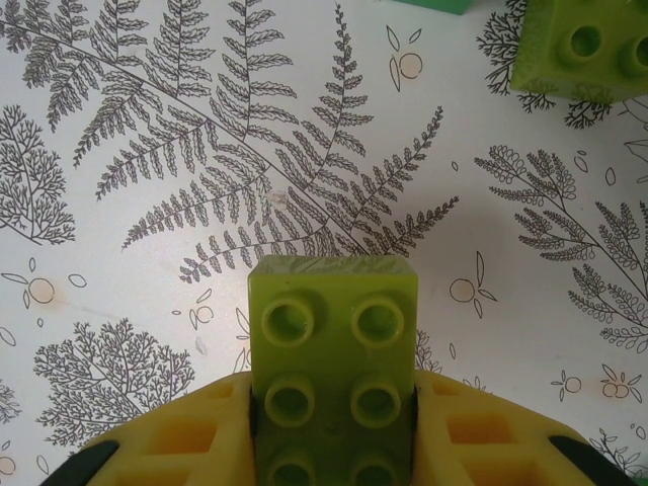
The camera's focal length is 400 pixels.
Guess how far the light green brick at (577, 46) is from the lens. [cm] 10.2 centimeters
distance from camera to the held brick at (334, 324) in cm? 7.8 centimeters
Say which is nearer to the lens: pixel (486, 183) or pixel (406, 358). Pixel (406, 358)
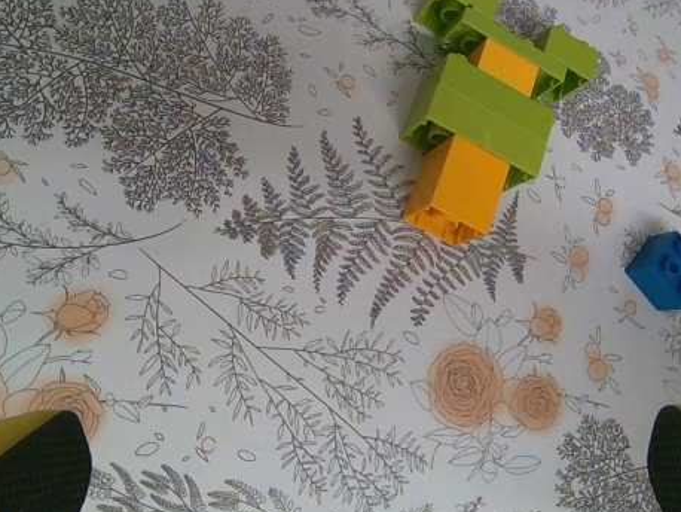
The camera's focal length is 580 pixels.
Guess how far pixel (559, 459) is from the lens. [cm] 29.2 centimeters
distance from camera to pixel (226, 365) in cm? 25.0 centimeters
Say which is nearer to the lens: pixel (2, 469) or the loose blue brick at (668, 270). Pixel (2, 469)
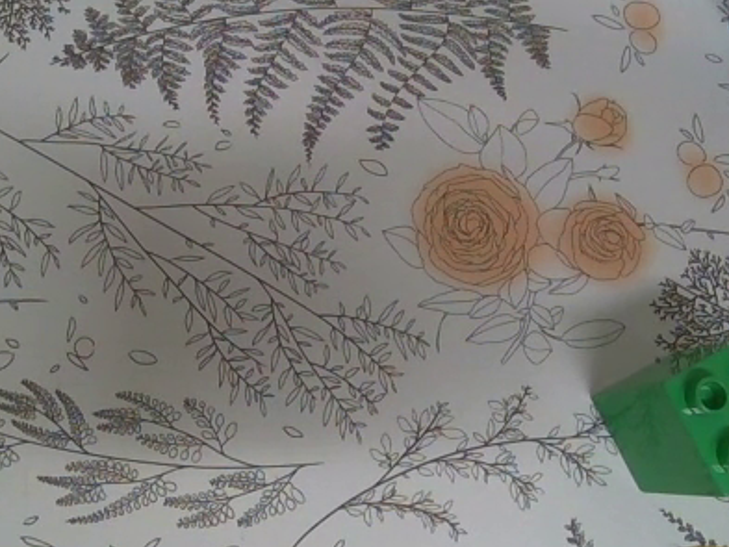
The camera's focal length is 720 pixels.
Guess how far the table at (184, 152) is from the lens. [cm] 21.8 centimeters
distance from camera to pixel (384, 195) in cm? 22.5 centimeters
Say which is nearer to the lens: pixel (511, 138) or pixel (659, 427). Pixel (659, 427)
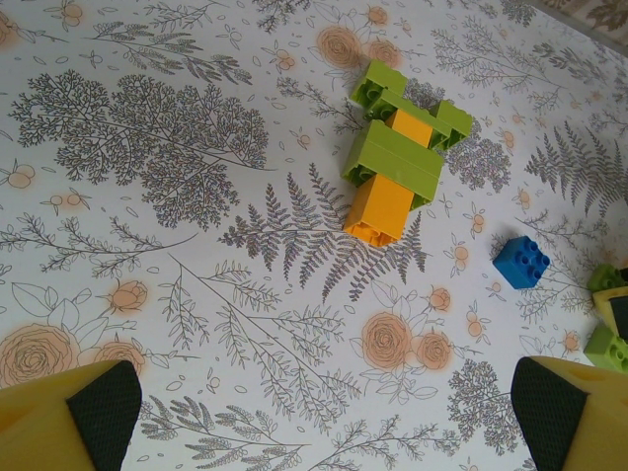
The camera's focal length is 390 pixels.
Guess how far the single blue brick at (521, 263) is from the lens. [cm] 30.7 centimeters
distance from camera to pixel (359, 163) in cm? 26.7 centimeters
Say which is nearer to the lens: pixel (230, 435) or pixel (551, 124). Pixel (230, 435)
